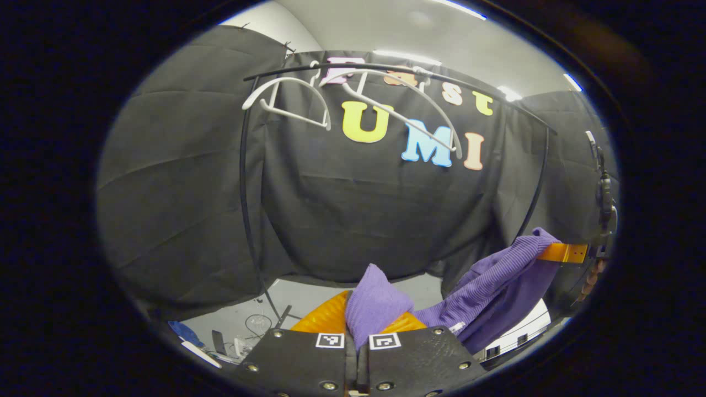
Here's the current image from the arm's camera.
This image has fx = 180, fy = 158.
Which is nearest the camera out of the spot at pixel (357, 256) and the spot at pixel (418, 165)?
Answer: The spot at pixel (418, 165)
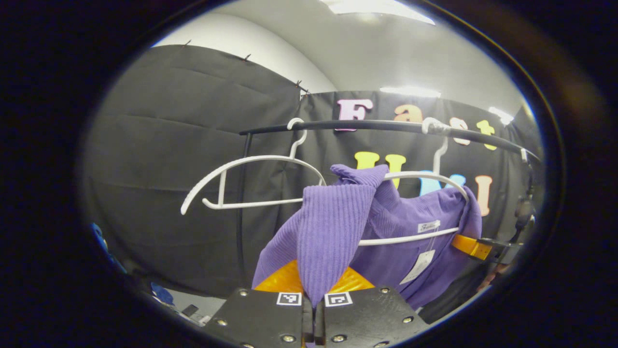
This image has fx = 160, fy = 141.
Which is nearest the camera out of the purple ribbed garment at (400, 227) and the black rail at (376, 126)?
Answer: The purple ribbed garment
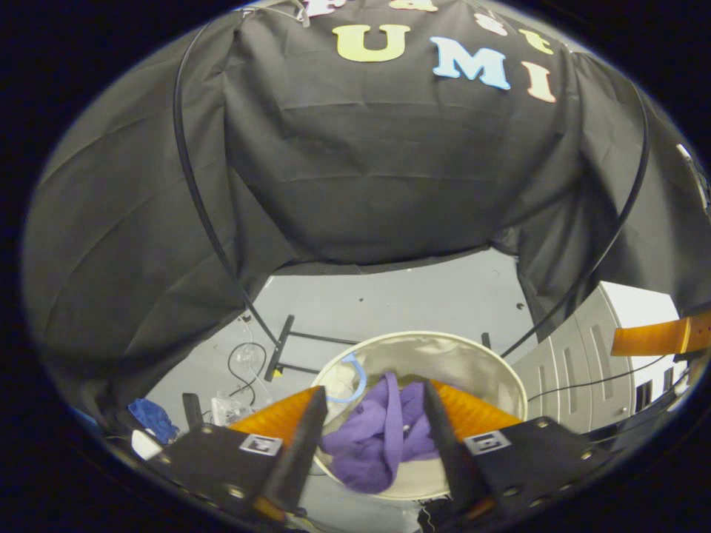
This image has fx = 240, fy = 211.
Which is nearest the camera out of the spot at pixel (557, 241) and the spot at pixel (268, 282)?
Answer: The spot at pixel (557, 241)
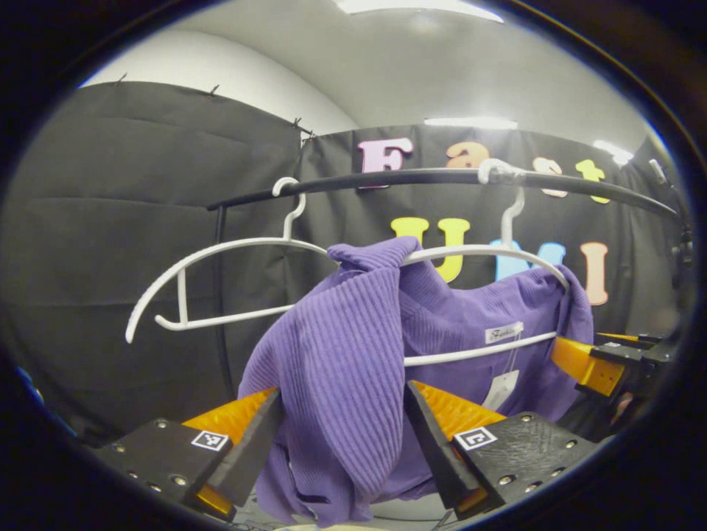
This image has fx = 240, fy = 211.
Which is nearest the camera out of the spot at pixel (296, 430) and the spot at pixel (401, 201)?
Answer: The spot at pixel (296, 430)
